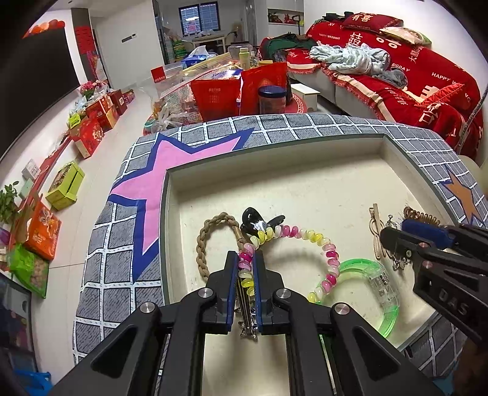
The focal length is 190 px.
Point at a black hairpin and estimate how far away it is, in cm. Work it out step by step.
Location: (253, 223)
Opposite edges: (242, 218), (274, 227)
Apparent size = √((274 - 242)² + (227 - 218)²) = 33 px
True size ≈ 2.6 cm
Distance from the camera = focal length · true size / apparent size = 190 · 2.6 / 33 = 15.0 cm
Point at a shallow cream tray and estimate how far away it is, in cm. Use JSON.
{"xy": [324, 183], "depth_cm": 19.0}
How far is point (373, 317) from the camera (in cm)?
10.5
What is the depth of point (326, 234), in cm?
15.5
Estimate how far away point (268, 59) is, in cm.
190.0
